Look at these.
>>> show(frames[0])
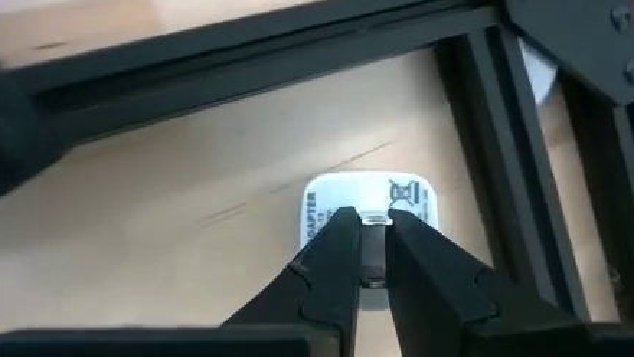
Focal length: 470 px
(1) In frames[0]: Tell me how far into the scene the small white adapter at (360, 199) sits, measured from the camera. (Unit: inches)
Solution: approximately 4.3 inches
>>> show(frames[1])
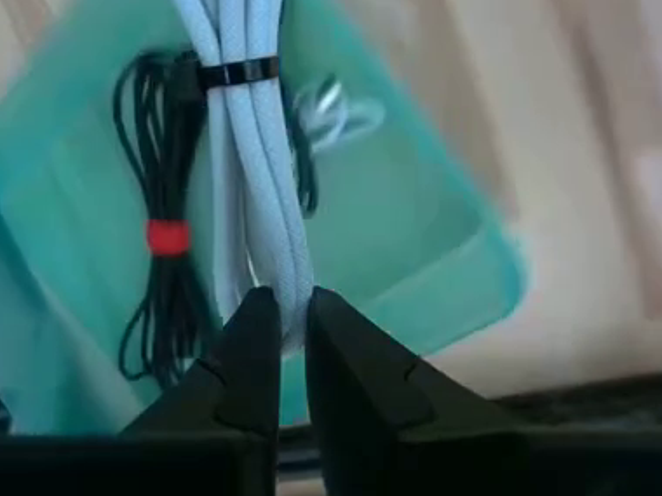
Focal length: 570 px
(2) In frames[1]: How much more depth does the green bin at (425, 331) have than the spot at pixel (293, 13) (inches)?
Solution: approximately 1.5 inches
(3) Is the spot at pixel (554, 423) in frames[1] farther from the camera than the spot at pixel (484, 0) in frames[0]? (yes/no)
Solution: yes
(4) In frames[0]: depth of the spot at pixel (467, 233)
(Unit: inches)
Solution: approximately 6.7 inches
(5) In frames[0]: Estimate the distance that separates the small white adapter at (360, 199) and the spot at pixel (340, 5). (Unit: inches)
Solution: approximately 2.3 inches
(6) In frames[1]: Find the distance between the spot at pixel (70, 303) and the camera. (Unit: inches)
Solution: approximately 13.2 inches
